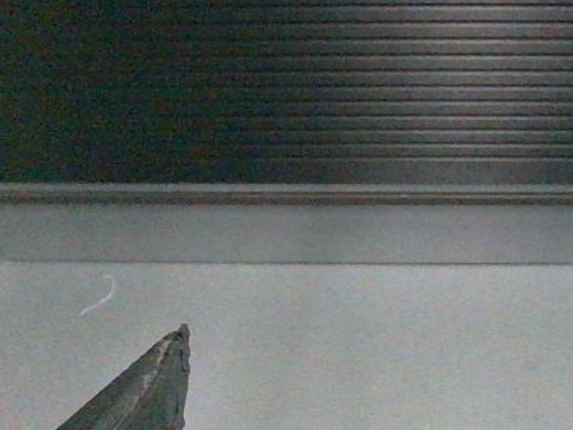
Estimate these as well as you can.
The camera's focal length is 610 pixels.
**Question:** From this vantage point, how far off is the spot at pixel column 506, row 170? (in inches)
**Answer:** Maybe 33.9 in.

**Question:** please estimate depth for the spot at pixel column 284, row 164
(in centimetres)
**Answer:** Depth: 91.0 cm.

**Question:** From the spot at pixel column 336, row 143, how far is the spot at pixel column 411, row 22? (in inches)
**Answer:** ~7.9 in

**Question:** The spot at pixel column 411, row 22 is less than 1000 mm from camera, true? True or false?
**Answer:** True

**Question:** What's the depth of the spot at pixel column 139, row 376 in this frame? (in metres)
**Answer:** It's 0.092 m away.

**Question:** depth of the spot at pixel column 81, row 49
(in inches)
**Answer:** Roughly 34.2 in from the viewpoint.

